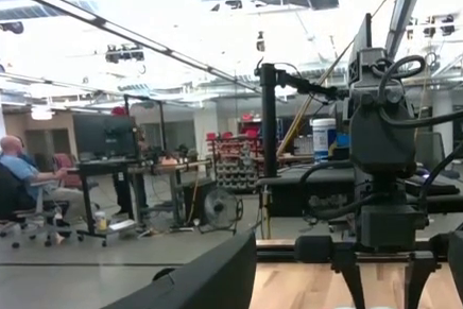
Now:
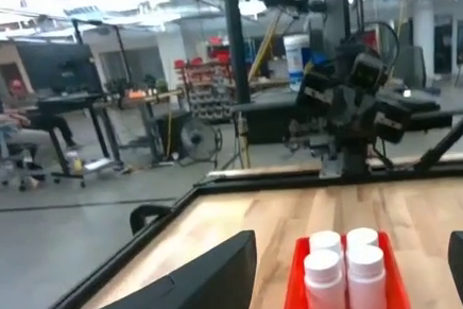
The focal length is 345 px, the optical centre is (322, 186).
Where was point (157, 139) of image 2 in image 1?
[181, 205]
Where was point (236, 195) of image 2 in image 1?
[256, 265]
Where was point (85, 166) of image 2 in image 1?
[110, 226]
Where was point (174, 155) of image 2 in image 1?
[195, 221]
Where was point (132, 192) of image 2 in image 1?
[150, 255]
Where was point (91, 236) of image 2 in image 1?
[103, 297]
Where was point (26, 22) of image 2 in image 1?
[83, 95]
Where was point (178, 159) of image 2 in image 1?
[199, 226]
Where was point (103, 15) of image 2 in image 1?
[150, 92]
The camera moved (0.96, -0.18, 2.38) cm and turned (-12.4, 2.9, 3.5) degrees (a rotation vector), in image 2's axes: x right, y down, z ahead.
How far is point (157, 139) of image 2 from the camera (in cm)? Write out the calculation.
In image 1: (181, 205)
Lens distortion: small
Corrected for the turn = (181, 205) rotated by (12.4, -2.9, -3.5) degrees = (158, 139)
Disparity in x = 158 - 157 = 1 px, too small to triangulate
Depth ~ 363.0 cm
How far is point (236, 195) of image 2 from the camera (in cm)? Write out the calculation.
In image 1: (256, 265)
Lens distortion: small
Corrected for the turn = (256, 265) rotated by (12.4, -2.9, -3.5) degrees = (242, 194)
Disparity in x = 242 - 236 = 6 px, too small to triangulate
Depth ~ 77.3 cm
